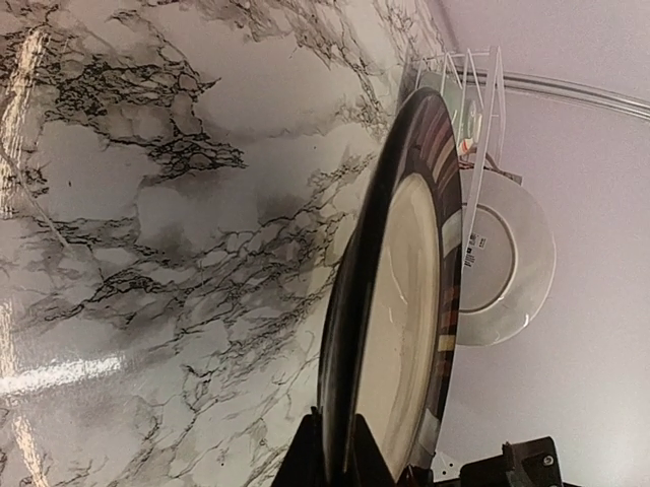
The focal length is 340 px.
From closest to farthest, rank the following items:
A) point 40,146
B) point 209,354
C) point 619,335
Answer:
point 40,146 → point 209,354 → point 619,335

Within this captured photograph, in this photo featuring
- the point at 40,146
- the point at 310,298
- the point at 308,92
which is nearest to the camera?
the point at 40,146

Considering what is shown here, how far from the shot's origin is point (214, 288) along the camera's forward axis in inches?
8.18

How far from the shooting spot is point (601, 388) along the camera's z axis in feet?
1.765

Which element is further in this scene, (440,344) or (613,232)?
(613,232)

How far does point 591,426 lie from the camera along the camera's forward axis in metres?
0.541

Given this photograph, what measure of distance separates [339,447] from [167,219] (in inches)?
5.64

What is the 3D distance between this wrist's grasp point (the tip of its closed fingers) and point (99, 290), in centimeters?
12.5

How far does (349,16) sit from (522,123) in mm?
549

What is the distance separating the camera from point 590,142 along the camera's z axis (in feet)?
1.826

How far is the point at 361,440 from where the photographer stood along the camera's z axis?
75 mm

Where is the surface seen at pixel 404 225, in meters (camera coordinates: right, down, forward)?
(0.033, -0.011, 0.154)

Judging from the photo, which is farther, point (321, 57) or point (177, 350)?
point (321, 57)

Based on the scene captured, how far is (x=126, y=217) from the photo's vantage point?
0.144 metres

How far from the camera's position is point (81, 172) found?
11.8cm

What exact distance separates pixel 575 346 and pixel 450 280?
0.585m

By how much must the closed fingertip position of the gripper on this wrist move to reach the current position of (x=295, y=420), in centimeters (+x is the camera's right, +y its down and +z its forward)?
(-4.2, 13.7, 25.7)

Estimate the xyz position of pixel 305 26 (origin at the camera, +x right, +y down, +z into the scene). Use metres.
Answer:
(-0.019, -0.164, 0.215)

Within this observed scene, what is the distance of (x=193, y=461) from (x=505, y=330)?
339 millimetres

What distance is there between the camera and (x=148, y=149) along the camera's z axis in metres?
0.145

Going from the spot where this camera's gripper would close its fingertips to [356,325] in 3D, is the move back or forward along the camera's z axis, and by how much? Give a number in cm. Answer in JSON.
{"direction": "back", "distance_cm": 2.4}

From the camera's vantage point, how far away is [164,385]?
0.183 m

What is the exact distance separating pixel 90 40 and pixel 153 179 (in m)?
0.075

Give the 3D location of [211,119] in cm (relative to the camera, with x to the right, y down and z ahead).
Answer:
(-6.6, -7.3, 17.3)

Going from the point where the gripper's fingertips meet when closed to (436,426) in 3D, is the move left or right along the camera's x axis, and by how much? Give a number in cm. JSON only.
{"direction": "right", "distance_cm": 7.0}

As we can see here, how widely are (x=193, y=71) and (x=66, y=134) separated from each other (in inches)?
2.95

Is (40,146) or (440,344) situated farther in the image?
(440,344)
